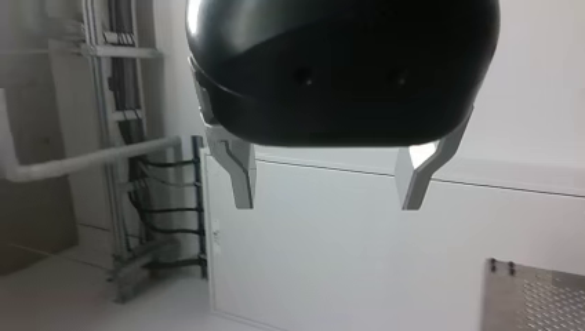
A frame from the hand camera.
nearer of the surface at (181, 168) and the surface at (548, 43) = the surface at (548, 43)
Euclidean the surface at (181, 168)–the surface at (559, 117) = 1.47 m
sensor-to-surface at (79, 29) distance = 1.68 m
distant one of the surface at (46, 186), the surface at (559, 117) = the surface at (46, 186)
